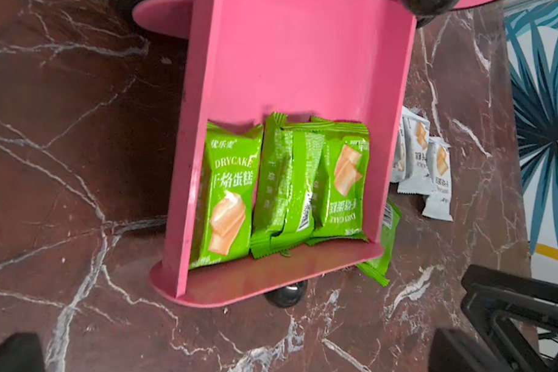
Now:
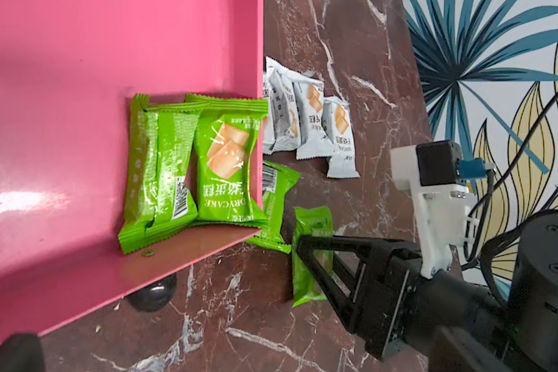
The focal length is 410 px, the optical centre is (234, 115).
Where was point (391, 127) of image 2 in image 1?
[484, 177]
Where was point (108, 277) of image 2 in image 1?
[259, 268]
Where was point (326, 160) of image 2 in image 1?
[423, 198]
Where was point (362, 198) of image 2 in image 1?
[450, 243]
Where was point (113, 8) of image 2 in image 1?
[290, 33]
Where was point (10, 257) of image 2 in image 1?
hidden
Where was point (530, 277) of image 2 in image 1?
moved
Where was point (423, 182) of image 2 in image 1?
moved
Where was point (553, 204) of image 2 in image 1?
out of view
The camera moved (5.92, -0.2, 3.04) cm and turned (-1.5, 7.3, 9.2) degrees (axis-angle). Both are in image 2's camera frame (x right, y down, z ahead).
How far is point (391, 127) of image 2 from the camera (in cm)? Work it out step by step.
In image 1: (484, 177)
Lens distortion: small
Corrected for the turn = (484, 177) rotated by (1.5, -7.3, -9.2) degrees = (422, 128)
Parallax in x = 422 - 391 = 31 px
Pixels from centre = 422 - 234 = 188 px
Depth = (focal length * move right - pixels from centre * move ahead) / parallax = (410 * 5.92 - 188 * 3.04) / 31 = (2427.2 - 571.52) / 31 = 1855.68 / 31 = 59.9 cm
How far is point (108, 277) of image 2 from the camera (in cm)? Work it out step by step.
In image 1: (259, 268)
Lens distortion: small, but non-square pixels can throw off triangulation
Depth by eye ~ 20.2 cm
